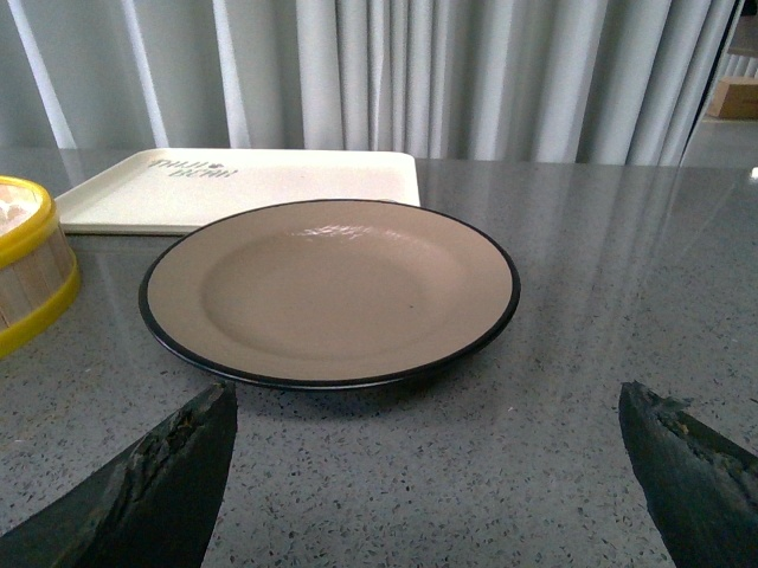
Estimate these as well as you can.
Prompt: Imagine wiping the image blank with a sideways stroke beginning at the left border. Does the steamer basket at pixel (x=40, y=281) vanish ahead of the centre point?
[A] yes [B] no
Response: A

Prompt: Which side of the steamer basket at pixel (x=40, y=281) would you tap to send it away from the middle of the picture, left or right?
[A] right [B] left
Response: A

